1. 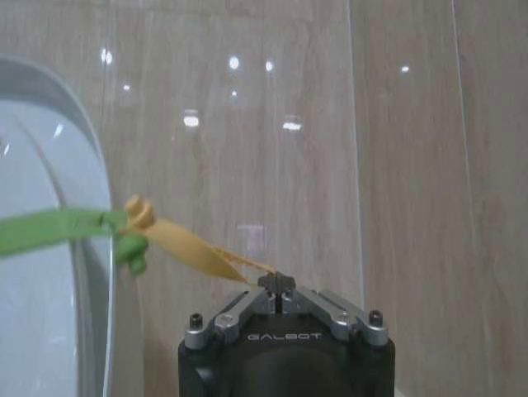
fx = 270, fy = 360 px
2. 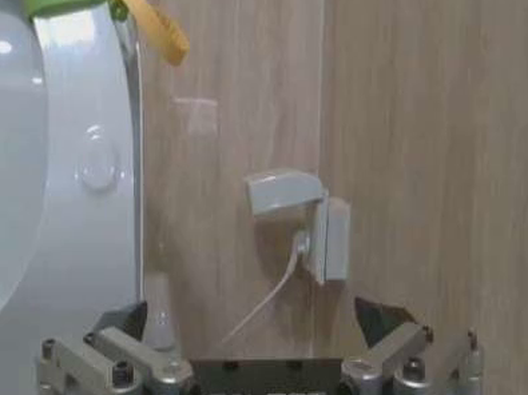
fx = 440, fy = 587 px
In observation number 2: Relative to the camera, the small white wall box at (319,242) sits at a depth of 685 millimetres.
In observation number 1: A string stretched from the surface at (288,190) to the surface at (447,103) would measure 265 millimetres.
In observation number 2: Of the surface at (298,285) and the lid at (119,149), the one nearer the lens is the lid at (119,149).
